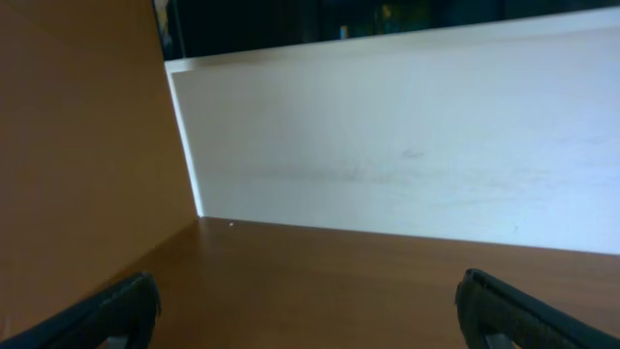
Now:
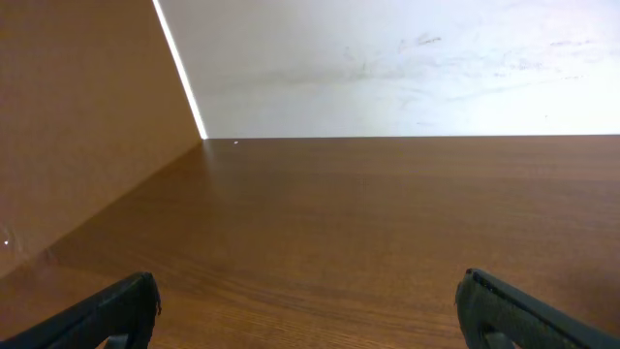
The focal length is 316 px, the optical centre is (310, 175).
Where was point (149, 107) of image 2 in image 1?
[154, 188]
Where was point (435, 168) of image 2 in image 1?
[417, 272]
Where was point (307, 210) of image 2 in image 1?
[297, 311]
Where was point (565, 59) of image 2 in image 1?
[528, 183]
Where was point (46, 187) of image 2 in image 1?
[45, 269]
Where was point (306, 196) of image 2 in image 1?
[297, 294]
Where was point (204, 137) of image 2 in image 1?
[201, 214]
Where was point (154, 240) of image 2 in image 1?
hidden
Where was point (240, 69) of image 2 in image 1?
[243, 159]
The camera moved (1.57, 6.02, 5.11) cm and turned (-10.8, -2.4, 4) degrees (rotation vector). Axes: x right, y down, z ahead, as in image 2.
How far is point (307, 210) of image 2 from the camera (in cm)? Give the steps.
Match in image 1: (297, 311)
Lens distortion: small
Without the rotation = (297, 311) rotated by (10.8, 2.4, -4) degrees = (318, 245)
Parallax in y = 245 - 210 = 35 px
Pixels from centre = 245 - 175 = 70 px
Depth = (focal length * move down - pixels from centre * move ahead) / parallax = (316 * 6.02 - 70 * 5.11) / 35 = (1902.32 - 357.7) / 35 = 1544.62 / 35 = 44.1 cm
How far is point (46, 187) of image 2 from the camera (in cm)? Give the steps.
Match in image 1: (45, 269)
Lens distortion: small
Without the rotation = (45, 269) rotated by (10.8, 2.4, -4) degrees = (81, 221)
Parallax in x = 81 - 46 = 35 px
Pixels from centre = 81 - 310 = -229 px
Depth = (focal length * move right - pixels from centre * move ahead) / parallax = (316 * 1.57 - (-229) * 5.11) / 35 = (496.12 - (-1170.19)) / 35 = 1666.31 / 35 = 47.6 cm
